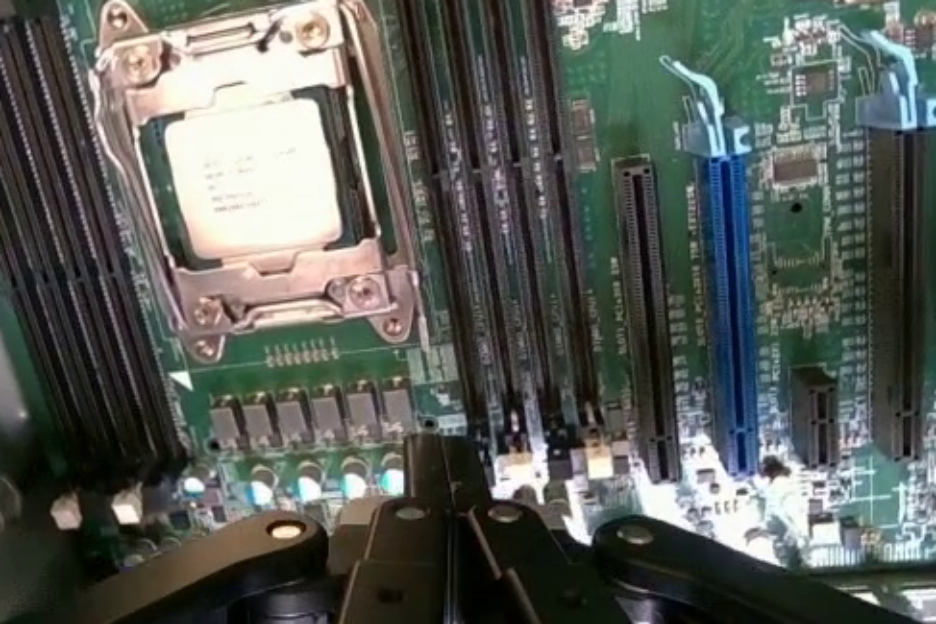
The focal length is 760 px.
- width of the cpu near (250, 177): 1.7 inches.
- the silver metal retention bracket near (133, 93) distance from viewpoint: 7.7 inches.
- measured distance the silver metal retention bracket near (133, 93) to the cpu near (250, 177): 1.5 inches.
